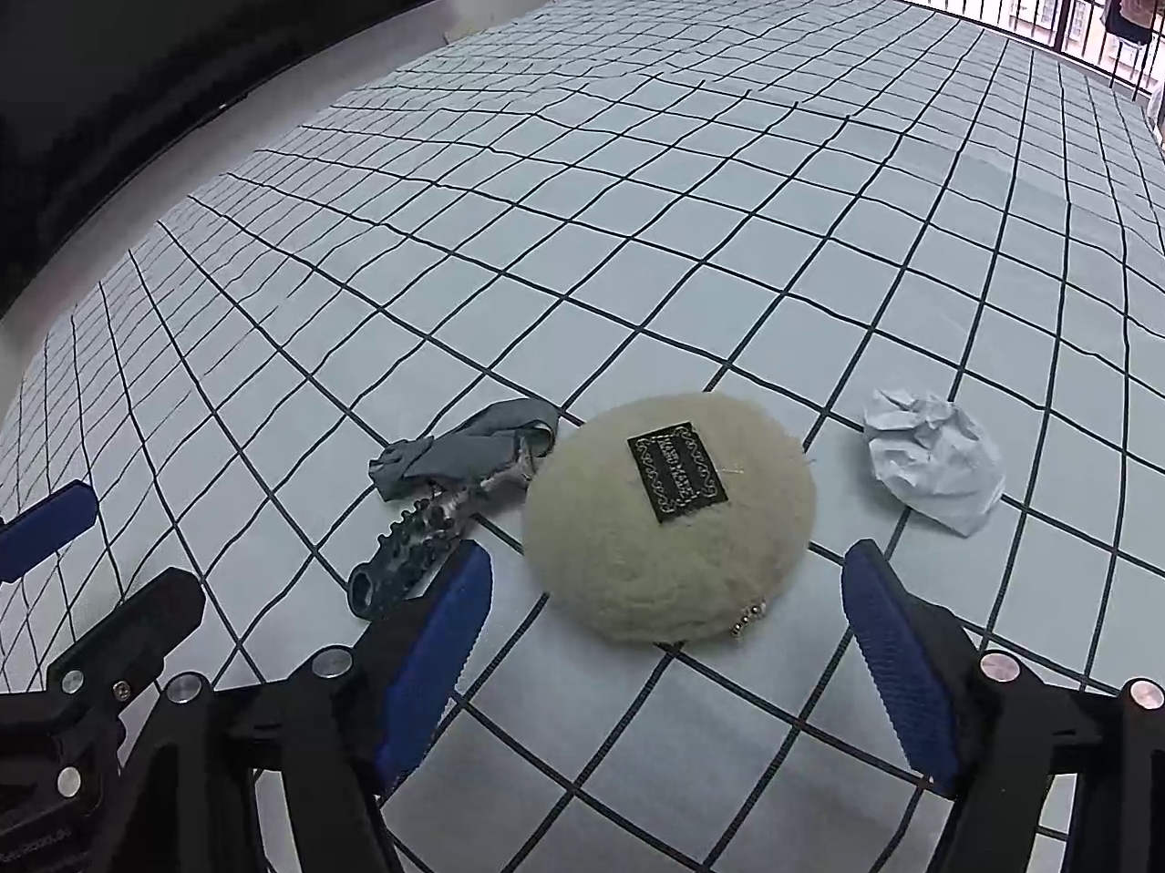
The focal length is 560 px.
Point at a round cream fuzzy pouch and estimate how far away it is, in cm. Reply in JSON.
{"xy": [668, 518], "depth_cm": 11.9}
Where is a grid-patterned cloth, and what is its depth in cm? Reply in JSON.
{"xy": [664, 206], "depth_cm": 26.8}
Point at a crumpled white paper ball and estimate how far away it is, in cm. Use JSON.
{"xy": [934, 468], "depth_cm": 14.7}
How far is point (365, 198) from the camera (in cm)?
31.2
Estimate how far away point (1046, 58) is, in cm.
50.3
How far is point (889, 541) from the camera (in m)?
0.156
